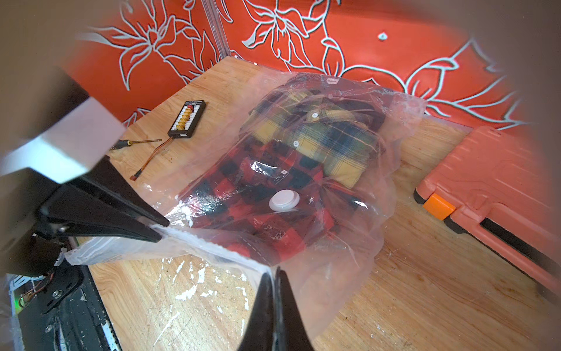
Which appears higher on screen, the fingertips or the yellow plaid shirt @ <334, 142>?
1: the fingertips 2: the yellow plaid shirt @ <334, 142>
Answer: 2
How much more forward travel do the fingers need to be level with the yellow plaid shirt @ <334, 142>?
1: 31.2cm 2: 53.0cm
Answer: 1
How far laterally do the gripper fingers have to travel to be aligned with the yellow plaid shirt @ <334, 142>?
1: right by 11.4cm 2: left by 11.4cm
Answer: 1
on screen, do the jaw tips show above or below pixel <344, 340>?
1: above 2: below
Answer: 1
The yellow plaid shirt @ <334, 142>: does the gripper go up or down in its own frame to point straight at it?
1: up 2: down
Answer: 2
